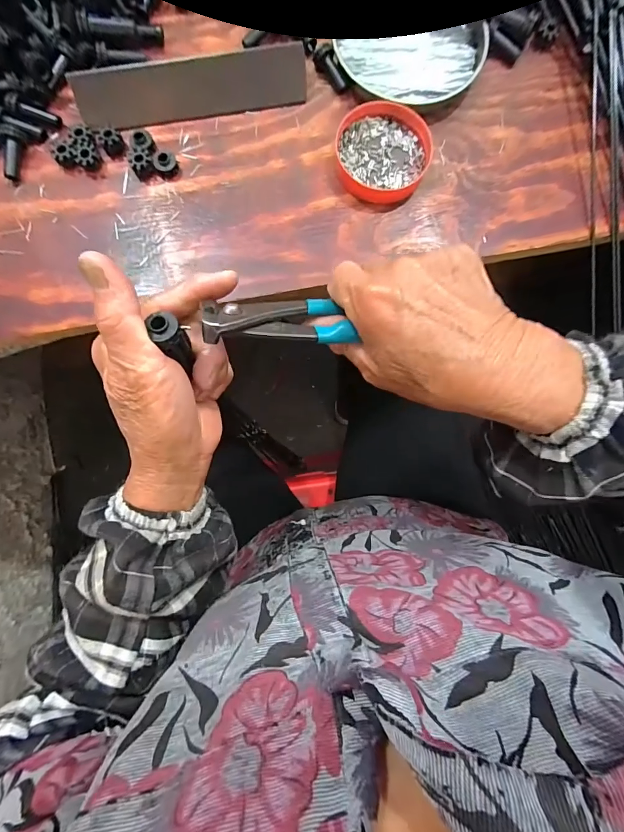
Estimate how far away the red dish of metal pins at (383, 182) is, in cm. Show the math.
Edges: (384, 101), (384, 205)
Real span ≈ 8.9 cm
Span in the image = 205 − 101 = 104 px
Focal length ≈ 370 px
Distance from the camera = focal length × real span ÷ span in the image = 370 × 8.9 ÷ 104 = 31.7 cm
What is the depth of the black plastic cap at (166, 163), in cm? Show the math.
Edges: (166, 151), (166, 179)
Real span ≈ 2.3 cm
Span in the image = 179 − 151 = 28 px
Distance from the camera = focal length × real span ÷ span in the image = 370 × 2.3 ÷ 28 = 30.4 cm
